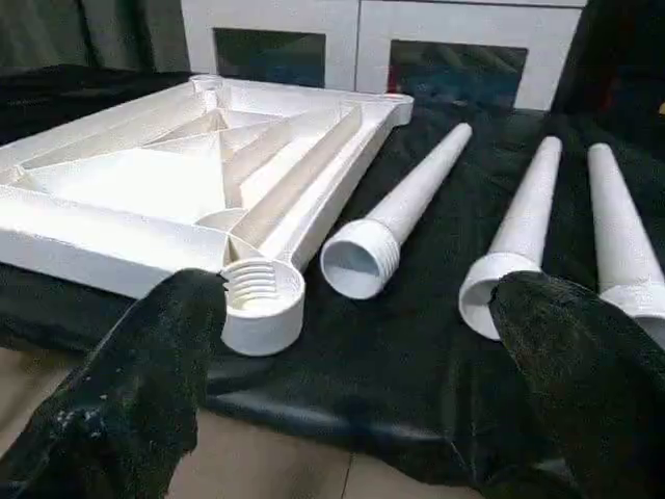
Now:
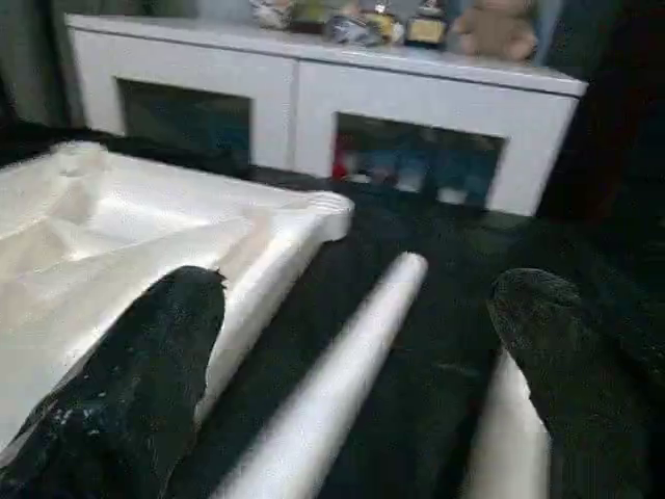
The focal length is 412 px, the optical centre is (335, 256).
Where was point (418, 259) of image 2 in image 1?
[466, 125]
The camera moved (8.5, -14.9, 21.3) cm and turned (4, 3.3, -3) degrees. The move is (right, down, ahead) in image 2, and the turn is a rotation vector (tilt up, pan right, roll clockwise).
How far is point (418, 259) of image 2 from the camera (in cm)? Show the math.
Same point in image 1: (466, 125)
Lens distortion: small
Corrected for the turn = (466, 125) rotated by (-4, -3.3, 3) degrees = (444, 164)
Parallax in y = 164 - 259 = -95 px
Pixels from centre = 164 - 256 = -92 px
Depth = (focal length * move down - pixels from centre * move ahead) / parallax = (412 * (-14.9) - (-92) * 21.3) / (-95) = (-6138.8 - (-1959.6)) / (-95) = -4179.2 / (-95) = 44.0 cm
